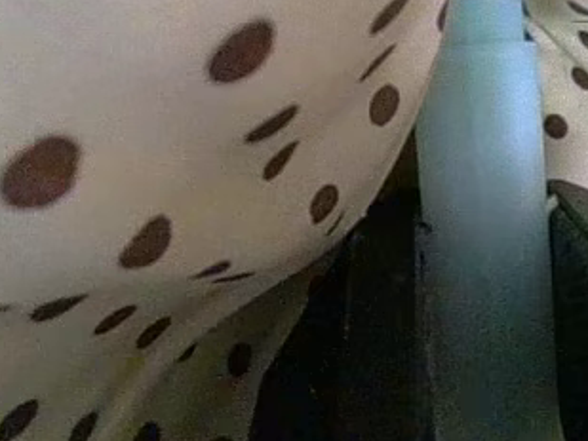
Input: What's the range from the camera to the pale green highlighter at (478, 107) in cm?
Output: 8.2 centimeters
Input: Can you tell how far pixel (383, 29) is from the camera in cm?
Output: 6.3 centimeters
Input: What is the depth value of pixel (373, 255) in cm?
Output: 7.8 centimeters
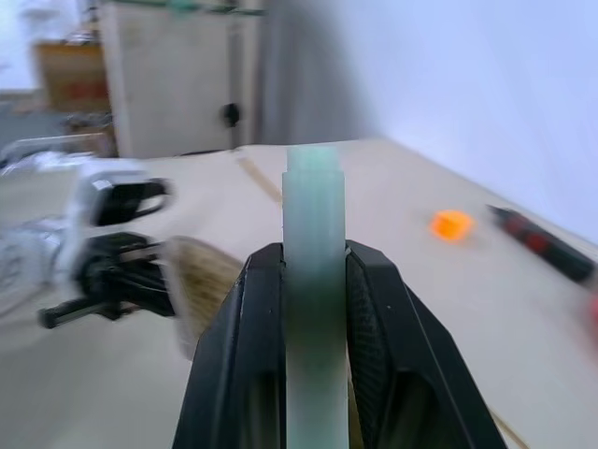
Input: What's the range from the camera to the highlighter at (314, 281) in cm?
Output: 8.7 centimeters
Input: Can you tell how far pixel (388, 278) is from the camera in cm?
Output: 7.6 centimeters
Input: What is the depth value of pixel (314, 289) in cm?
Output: 8.7 centimeters
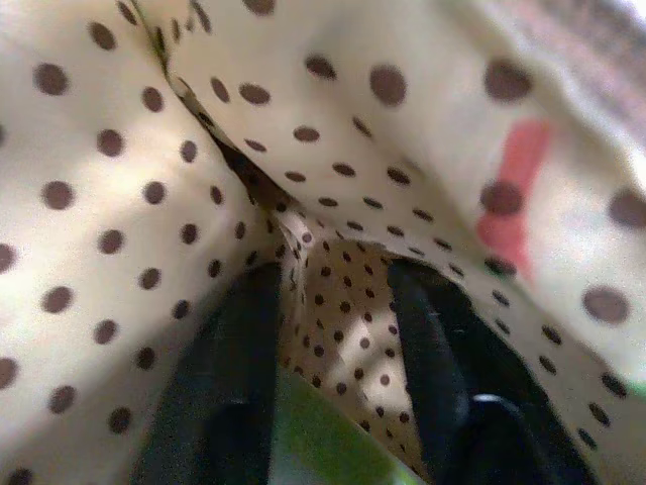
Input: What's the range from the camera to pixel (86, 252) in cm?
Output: 6.5 centimeters
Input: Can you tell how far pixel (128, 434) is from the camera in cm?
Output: 7.3 centimeters
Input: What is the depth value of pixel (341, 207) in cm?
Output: 8.8 centimeters
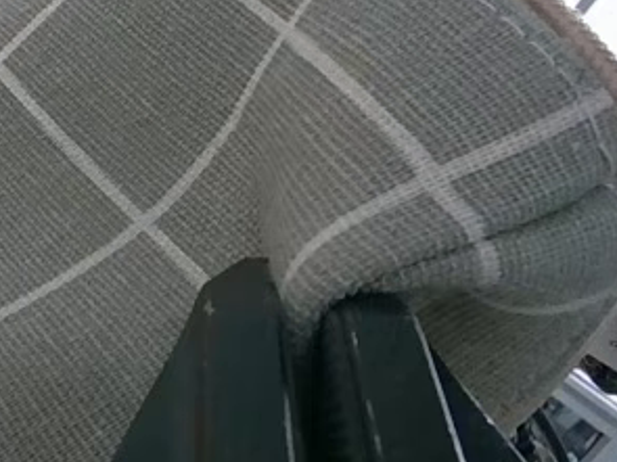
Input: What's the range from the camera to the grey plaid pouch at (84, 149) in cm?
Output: 12.3 centimeters
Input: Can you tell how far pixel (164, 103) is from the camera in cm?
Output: 12.2 centimeters
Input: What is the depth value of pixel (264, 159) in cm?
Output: 10.6 centimeters
